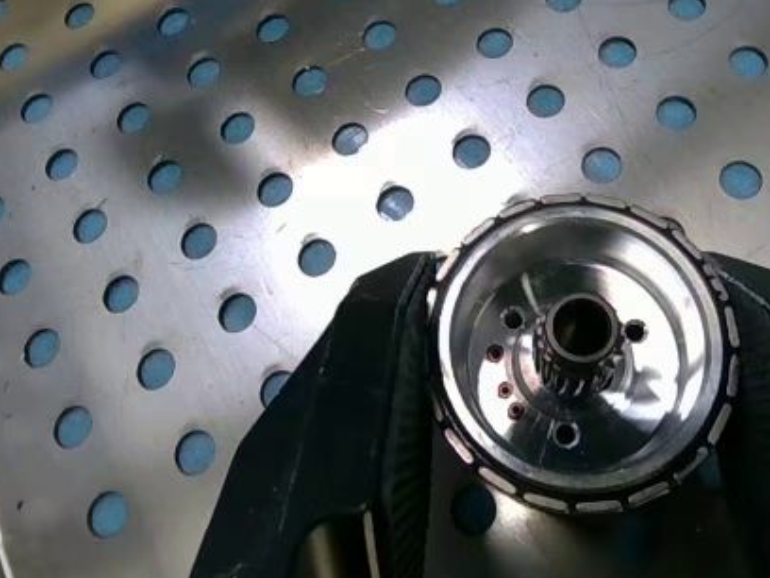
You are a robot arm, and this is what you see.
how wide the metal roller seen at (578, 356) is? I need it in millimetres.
~33 millimetres.

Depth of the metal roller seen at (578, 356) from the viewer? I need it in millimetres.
~89 millimetres.

